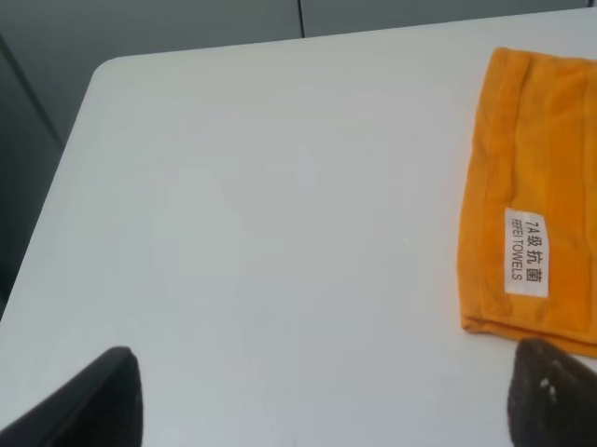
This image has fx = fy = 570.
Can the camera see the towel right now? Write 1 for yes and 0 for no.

1

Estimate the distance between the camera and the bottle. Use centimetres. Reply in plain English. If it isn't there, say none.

none

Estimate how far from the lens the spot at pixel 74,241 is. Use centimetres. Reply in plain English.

Relative to the camera, the spot at pixel 74,241 sits at a depth of 50.8 cm.

